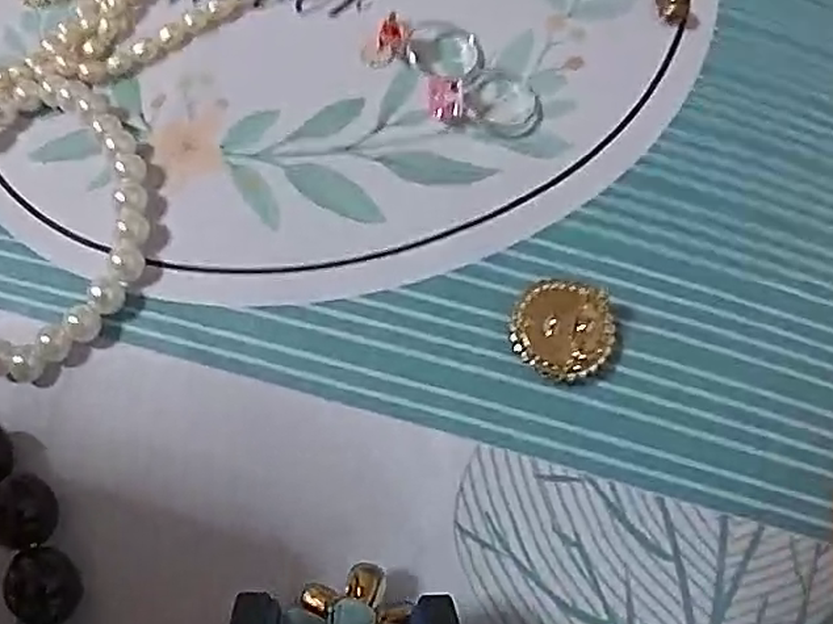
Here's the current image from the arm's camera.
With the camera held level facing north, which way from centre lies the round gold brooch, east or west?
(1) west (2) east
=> (2) east
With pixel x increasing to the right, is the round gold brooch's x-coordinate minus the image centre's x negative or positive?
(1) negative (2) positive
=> (2) positive
